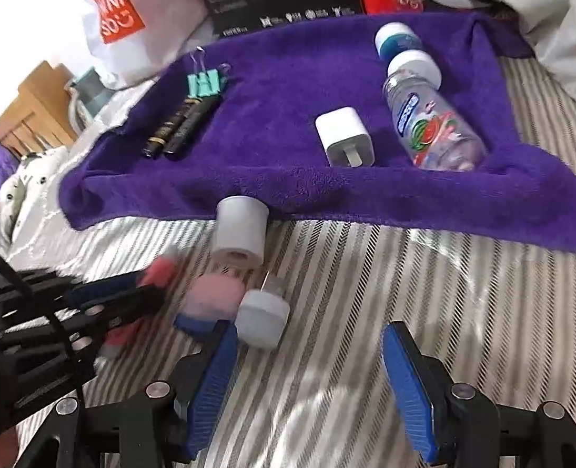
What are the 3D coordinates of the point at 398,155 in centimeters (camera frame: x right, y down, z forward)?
(6.6, -4.7, 18.1)

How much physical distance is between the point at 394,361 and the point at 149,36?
470 millimetres

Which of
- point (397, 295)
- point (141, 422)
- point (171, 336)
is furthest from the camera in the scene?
point (171, 336)

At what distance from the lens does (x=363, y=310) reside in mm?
144

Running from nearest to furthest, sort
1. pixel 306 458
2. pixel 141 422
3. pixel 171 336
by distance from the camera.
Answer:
1. pixel 141 422
2. pixel 306 458
3. pixel 171 336

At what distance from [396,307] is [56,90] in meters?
1.018

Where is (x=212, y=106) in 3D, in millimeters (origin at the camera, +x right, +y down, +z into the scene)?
(-71, -117, 278)

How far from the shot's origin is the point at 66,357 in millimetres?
113

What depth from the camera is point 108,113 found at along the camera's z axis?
43.8 cm

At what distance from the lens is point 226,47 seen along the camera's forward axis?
313mm

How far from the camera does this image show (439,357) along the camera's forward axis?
0.393 ft

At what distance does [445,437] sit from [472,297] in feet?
0.283

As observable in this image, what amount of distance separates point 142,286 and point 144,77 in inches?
15.92

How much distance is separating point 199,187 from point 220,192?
0.014 meters

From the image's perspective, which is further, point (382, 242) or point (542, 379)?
point (382, 242)

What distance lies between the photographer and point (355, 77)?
0.240 m

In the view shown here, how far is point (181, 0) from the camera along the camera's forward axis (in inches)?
13.41

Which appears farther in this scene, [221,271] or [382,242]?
[221,271]

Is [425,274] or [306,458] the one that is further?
[425,274]

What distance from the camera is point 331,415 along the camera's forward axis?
122 millimetres

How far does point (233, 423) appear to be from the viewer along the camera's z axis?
0.133m

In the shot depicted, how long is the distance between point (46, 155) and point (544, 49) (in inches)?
57.84

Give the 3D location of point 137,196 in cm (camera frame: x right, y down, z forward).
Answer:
(-11.3, -2.8, 22.1)
